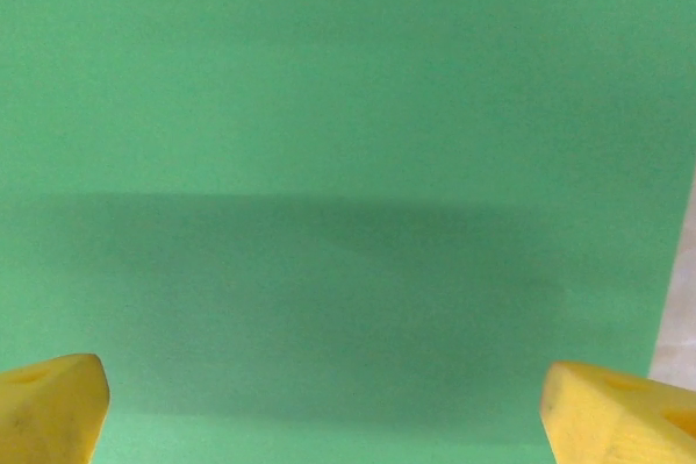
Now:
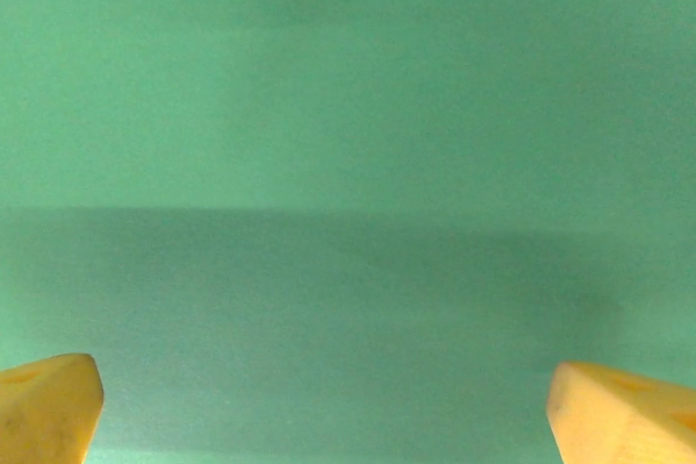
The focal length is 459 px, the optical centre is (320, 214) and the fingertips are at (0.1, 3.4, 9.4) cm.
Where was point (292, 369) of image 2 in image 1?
[289, 344]
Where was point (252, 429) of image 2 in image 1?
[254, 399]
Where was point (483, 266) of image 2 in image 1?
[450, 251]
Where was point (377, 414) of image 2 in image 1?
[363, 386]
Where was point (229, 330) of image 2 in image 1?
[234, 309]
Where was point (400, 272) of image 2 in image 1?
[381, 256]
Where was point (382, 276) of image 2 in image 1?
[366, 259]
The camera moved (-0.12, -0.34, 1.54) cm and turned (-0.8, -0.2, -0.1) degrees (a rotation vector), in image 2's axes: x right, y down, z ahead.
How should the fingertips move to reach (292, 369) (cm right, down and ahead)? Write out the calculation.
Same point in image 1: (289, 344)
Lens distortion: small
Without the rotation = (289, 344) rotated by (0.8, 0.2, 0.1) degrees = (291, 337)
Parallax in y = 337 - 369 = -32 px
Pixels from centre = 337 - 214 = 123 px
Depth = (focal length * move down - pixels from centre * move ahead) / parallax = (459 * (-0.34) - 123 * 1.54) / (-32) = (-156.06 - 189.42) / (-32) = -345.48 / (-32) = 10.8 cm
Right of the camera = (x - centre x) * depth / focal length = (292 - 320) * 10.8 / 459 = -0.7 cm
Down from the camera = (y - centre y) * depth / focal length = (369 - 214) * 10.8 / 459 = 3.6 cm
Offset = (right, down, depth) - fingertips = (-0.7, 3.6, 10.8) - (0.1, 3.4, 9.4) = (-0.8, 0.2, 1.4) cm
Is that point where the fingertips would close? maybe
